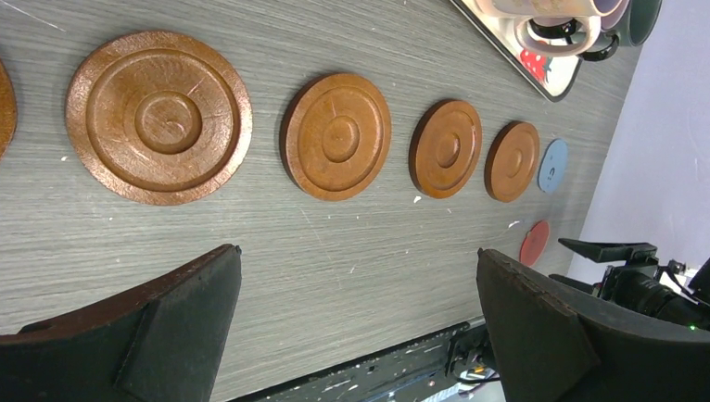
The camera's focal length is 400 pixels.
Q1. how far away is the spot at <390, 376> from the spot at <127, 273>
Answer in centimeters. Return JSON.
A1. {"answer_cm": 36}

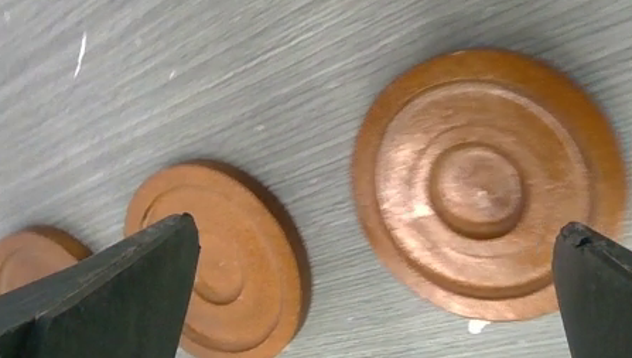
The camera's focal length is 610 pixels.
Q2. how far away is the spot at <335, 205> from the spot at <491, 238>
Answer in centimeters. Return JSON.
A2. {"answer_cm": 7}

